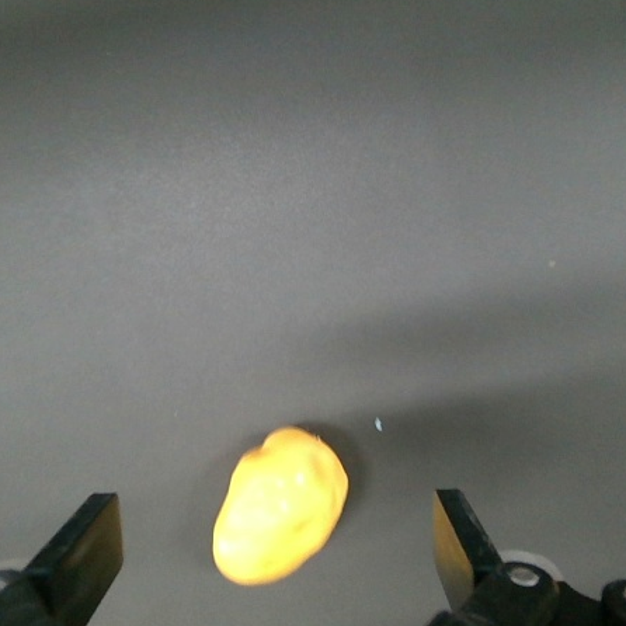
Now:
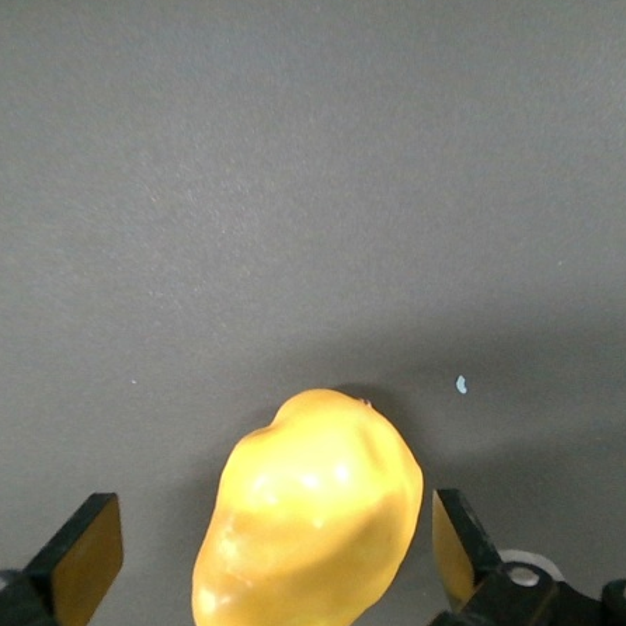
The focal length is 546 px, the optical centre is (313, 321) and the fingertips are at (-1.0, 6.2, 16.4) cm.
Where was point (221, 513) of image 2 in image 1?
[229, 504]
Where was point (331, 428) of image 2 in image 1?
[296, 454]
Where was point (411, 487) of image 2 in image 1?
[339, 491]
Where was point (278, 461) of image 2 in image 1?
[264, 473]
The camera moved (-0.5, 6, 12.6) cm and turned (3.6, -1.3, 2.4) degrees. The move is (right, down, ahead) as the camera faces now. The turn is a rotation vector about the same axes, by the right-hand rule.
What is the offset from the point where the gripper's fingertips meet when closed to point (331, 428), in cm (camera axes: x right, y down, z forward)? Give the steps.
Same point in image 1: (296, 454)
Lens distortion: small
Corrected for the turn = (296, 454) rotated by (-3.6, 1.3, -2.4) degrees = (315, 491)
Shift in y = 491 − 428 = 63 px
Pixels from centre = 491 − 321 = 170 px
Depth = (focal length × move down − pixels from centre × move ahead) / shift = (546 × 6 − 170 × 12.6) / 63 = (3276 − 2142) / 63 = 1134 / 63 = 18.0 cm
Right of the camera = (x − centre x) × depth / focal length = (331 − 313) × 18.0 / 546 = 0.6 cm
Down from the camera = (y − centre y) × depth / focal length = (428 − 321) × 18.0 / 546 = 3.5 cm
Offset = (right, down, depth) − fingertips = (0.6, 3.5, 18.0) − (-1.0, 6.2, 16.4) = (1.6, -2.7, 1.6) cm
Between the fingers? no
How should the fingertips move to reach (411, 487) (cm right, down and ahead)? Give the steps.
Same point in image 1: (339, 491)
Lens distortion: small
Corrected for the turn = (339, 491) rotated by (-3.6, 1.3, -2.4) degrees = (360, 528)
Shift in x = 360 − 411 = -51 px
Pixels from centre = 360 − 313 = 47 px
Depth = (focal length × move right − pixels from centre × move ahead) / shift = (546 × (-0.5) − 47 × 12.6) / (-51) = (-273 − 592.2) / (-51) = -865.2 / (-51) = 17.0 cm
Right of the camera = (x − centre x) × depth / focal length = (411 − 313) × 17.0 / 546 = 3.1 cm
Down from the camera = (y − centre y) × depth / focal length = (487 − 321) × 17.0 / 546 = 5.2 cm
Offset = (right, down, depth) − fingertips = (3.1, 5.2, 17.0) − (-1.0, 6.2, 16.4) = (4.1, -1.0, 0.6) cm
Between the fingers? maybe
